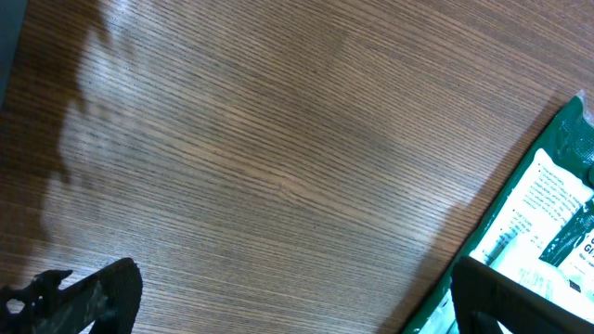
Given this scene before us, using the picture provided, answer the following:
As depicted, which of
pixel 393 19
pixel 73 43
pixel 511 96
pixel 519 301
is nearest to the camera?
pixel 519 301

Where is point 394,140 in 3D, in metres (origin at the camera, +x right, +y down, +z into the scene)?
(0.059, -0.017, 0.184)

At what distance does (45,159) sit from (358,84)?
0.554 ft

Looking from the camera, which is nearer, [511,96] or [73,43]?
[73,43]

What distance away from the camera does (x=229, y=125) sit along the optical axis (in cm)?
16.4

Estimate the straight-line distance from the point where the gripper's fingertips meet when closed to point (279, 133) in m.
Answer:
0.092

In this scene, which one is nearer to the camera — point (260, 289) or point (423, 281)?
point (260, 289)

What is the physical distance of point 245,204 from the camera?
0.172 meters

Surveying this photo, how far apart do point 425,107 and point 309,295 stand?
0.137m

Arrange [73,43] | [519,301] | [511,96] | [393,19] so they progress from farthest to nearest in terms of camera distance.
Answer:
[511,96] > [393,19] > [73,43] > [519,301]

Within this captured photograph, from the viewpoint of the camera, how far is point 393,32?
174mm

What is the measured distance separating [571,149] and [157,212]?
0.268 m

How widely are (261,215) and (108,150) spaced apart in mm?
87

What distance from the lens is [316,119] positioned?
0.173 meters

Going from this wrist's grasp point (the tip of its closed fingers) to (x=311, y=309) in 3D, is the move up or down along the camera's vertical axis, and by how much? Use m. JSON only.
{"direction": "down", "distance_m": 0.055}

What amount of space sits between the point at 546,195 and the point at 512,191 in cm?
2.5

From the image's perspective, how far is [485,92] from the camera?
0.628ft

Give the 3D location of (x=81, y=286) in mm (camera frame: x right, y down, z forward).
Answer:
(-53, 29, 73)

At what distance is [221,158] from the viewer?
165mm

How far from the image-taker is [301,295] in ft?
0.611

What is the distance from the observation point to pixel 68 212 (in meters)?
0.154

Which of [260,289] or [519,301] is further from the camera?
[260,289]

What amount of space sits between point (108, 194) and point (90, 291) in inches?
3.88

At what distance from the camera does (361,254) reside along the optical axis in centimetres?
19.0

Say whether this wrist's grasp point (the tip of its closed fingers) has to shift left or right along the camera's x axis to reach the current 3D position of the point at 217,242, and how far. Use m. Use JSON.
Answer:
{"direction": "left", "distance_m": 0.045}

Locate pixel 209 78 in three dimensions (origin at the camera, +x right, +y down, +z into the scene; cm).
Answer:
(-4.7, -4.7, 15.9)

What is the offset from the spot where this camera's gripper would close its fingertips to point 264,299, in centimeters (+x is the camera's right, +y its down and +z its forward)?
(-1.9, 4.6, 8.7)
